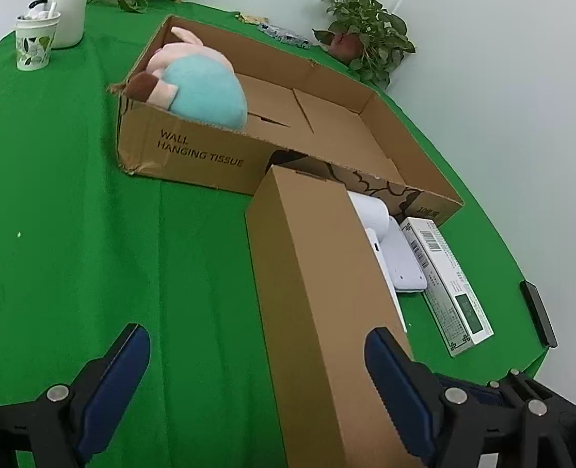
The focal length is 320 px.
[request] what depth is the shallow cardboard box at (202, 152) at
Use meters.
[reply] Approximately 0.264 meters.
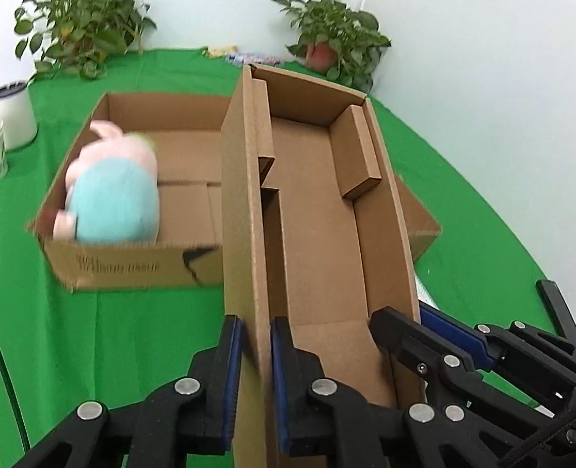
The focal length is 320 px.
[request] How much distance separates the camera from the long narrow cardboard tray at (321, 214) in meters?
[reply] Approximately 0.184 meters.
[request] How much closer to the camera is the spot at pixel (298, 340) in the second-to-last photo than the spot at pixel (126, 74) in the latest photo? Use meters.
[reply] 0.554 meters.
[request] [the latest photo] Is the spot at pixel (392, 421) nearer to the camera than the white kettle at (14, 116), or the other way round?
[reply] The spot at pixel (392, 421).
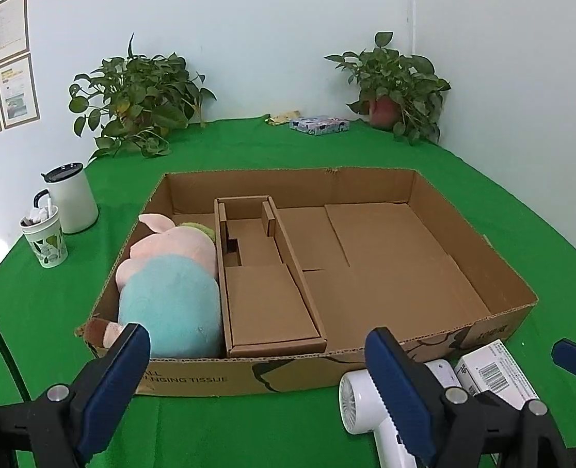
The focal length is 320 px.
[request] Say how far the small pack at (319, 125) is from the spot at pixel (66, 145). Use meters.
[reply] Approximately 1.075 meters.
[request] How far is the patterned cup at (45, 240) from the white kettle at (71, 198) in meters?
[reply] Approximately 0.109 meters.
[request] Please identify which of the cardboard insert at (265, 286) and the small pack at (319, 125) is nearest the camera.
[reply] The cardboard insert.
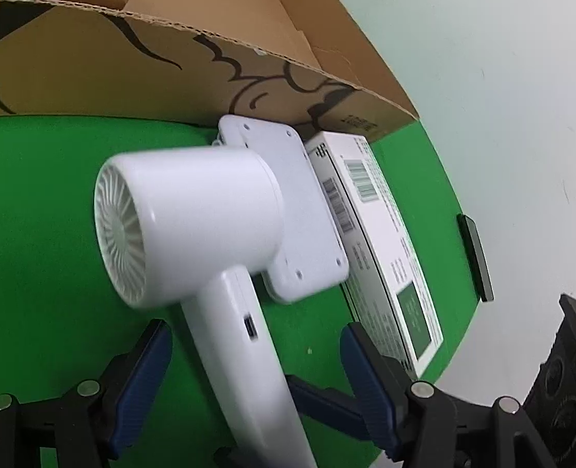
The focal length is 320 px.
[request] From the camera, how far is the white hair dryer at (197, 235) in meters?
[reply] Approximately 0.099 meters.
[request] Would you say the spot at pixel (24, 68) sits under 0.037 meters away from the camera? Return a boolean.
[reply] False
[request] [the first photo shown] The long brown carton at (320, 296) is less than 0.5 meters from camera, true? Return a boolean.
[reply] True
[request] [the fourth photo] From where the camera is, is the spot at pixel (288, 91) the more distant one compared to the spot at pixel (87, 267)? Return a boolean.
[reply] True
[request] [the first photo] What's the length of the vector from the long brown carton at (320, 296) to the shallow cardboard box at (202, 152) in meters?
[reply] Approximately 0.160 meters.
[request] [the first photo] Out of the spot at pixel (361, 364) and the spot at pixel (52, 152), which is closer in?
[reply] The spot at pixel (361, 364).
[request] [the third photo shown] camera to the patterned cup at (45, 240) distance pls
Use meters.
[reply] Approximately 0.380 meters.
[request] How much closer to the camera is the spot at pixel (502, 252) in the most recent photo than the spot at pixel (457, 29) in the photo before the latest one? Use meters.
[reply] 0.252 meters.
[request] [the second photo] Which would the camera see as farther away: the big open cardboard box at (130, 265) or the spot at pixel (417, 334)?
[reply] The big open cardboard box at (130, 265).
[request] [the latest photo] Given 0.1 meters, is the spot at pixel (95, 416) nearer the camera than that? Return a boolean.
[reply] True
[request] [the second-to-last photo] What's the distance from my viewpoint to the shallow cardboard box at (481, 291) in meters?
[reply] Approximately 0.381 meters.
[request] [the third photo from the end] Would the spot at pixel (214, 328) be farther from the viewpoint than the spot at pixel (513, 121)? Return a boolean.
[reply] False
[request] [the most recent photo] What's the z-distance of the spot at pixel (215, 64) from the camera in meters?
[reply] Approximately 0.128 meters.
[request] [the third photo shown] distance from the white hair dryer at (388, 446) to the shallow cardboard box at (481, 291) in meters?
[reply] Approximately 0.276 meters.
